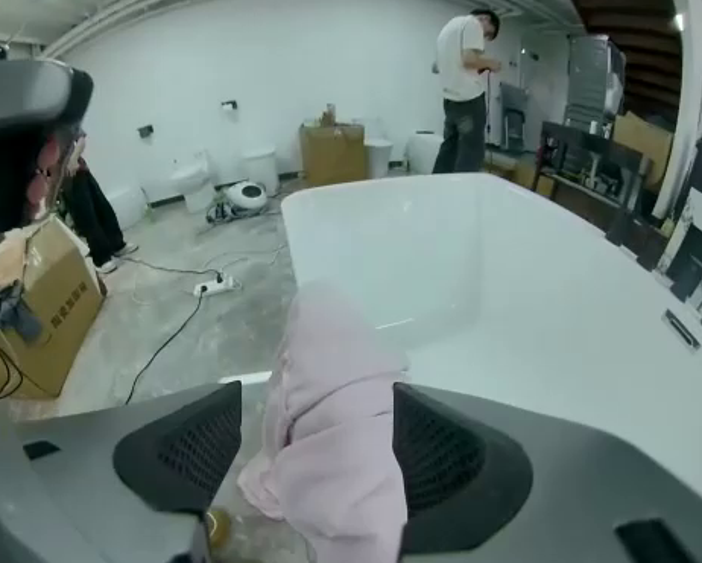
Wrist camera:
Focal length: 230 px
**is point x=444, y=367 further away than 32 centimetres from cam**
yes

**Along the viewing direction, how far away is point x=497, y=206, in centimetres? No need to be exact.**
68

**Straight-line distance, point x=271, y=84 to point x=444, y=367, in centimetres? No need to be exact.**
320

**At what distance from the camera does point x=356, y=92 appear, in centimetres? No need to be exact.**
242

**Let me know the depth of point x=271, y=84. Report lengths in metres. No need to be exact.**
2.09

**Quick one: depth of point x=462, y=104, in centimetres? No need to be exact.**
121

